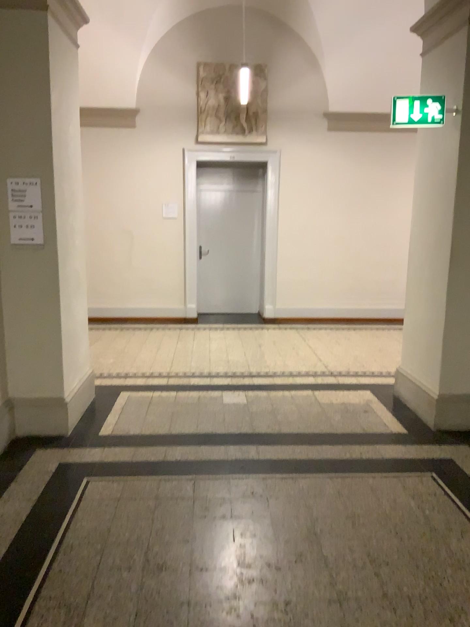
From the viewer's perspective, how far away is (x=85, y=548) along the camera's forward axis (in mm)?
2373

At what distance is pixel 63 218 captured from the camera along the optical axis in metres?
3.51

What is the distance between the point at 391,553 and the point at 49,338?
98.6 inches

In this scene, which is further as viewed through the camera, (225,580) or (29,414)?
(29,414)

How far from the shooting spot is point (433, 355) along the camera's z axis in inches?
153

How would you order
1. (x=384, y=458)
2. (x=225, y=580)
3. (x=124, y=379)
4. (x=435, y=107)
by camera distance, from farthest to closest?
(x=124, y=379)
(x=435, y=107)
(x=384, y=458)
(x=225, y=580)

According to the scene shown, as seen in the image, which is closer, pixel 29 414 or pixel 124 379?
pixel 29 414

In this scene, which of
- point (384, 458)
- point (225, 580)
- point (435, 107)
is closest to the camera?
point (225, 580)

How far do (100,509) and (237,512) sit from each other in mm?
708

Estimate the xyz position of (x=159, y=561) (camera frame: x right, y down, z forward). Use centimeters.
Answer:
(-33, 112, 230)

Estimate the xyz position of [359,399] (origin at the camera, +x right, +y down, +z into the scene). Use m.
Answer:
(1.04, 0.77, 4.32)

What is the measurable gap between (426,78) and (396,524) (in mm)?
3084

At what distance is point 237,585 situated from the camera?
215 cm

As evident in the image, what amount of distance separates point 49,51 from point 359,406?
335 cm

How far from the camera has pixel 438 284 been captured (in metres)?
3.96

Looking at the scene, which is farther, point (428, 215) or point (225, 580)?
point (428, 215)

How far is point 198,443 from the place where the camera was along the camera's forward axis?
346cm

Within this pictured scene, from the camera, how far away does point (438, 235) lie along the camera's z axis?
3.95 metres

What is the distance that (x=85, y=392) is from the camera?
4.31 m

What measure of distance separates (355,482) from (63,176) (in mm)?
2659

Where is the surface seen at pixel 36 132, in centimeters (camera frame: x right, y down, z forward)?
(-127, -112, 336)

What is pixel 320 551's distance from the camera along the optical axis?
2375 mm

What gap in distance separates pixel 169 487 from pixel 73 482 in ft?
1.80
